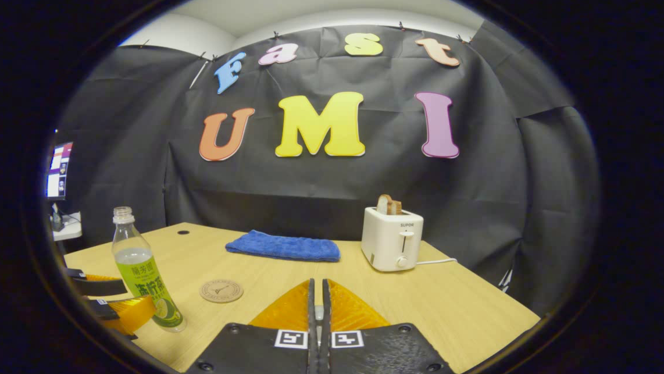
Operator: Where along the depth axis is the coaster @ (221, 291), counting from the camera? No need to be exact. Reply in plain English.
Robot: Seen from the camera, the coaster @ (221, 291) lies at a depth of 10 inches.
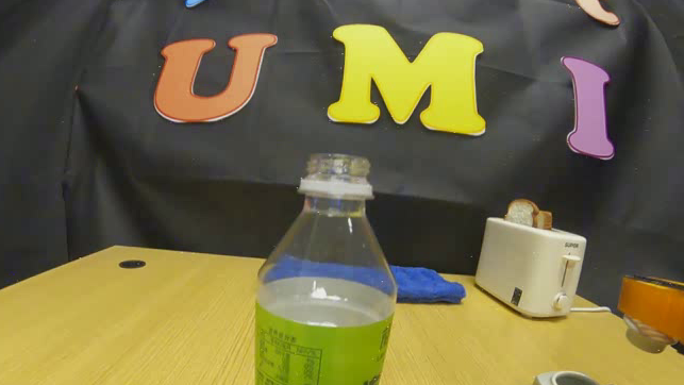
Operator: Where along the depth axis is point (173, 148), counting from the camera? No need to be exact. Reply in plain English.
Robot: Seen from the camera, point (173, 148) lies at a depth of 27 inches.
